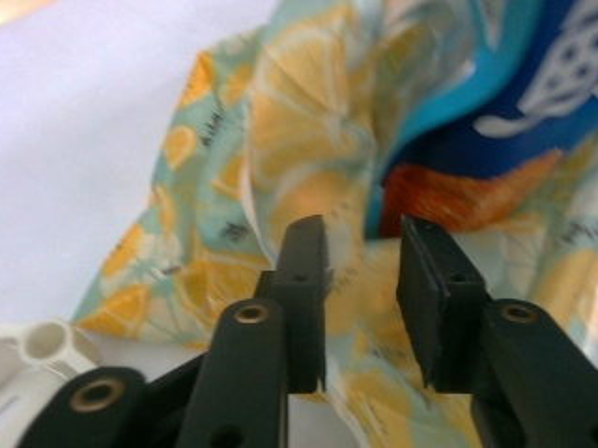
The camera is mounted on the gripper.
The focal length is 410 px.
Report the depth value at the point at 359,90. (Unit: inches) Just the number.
3.8

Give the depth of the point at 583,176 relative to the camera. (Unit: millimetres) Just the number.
151

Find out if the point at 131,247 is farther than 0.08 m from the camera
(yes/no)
Yes

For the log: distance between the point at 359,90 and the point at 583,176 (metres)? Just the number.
0.112

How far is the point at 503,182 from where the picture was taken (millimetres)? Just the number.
127

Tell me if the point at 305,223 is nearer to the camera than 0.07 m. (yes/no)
No

